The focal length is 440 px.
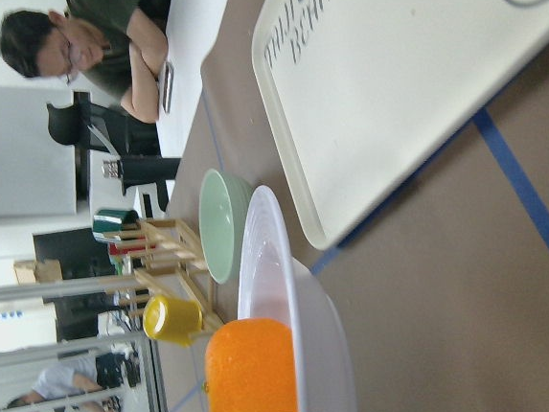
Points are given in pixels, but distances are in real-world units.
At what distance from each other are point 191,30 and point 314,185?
0.785 metres

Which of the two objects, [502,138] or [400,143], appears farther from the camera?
[400,143]

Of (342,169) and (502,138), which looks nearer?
(502,138)

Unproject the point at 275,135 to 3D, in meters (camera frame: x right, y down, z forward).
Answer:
(0.001, -0.087, 0.545)

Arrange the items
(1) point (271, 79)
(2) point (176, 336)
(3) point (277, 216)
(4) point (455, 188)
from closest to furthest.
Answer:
(3) point (277, 216) < (4) point (455, 188) < (1) point (271, 79) < (2) point (176, 336)

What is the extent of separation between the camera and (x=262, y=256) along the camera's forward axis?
10.91 inches

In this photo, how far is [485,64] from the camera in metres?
0.269

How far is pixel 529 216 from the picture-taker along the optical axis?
252mm

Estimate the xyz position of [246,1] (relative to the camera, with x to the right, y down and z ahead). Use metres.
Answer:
(-0.039, -0.286, 0.613)

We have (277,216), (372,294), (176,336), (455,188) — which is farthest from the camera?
(176,336)

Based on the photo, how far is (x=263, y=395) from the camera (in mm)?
194

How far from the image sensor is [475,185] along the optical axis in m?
0.284

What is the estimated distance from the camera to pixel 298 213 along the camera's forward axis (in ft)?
1.646

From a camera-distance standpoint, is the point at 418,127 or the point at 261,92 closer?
the point at 418,127

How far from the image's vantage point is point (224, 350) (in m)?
0.209

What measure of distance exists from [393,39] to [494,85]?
106 mm

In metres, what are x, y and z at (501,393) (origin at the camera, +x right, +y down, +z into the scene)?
(0.143, 0.118, 0.283)

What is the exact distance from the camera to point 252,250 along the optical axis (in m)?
0.293

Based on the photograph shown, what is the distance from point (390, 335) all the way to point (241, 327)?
0.207 meters

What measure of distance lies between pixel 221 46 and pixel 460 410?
62.8 centimetres

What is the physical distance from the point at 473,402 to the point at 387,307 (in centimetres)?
9.8

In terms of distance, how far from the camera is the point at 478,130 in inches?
10.96

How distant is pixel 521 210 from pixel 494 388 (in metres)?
0.119
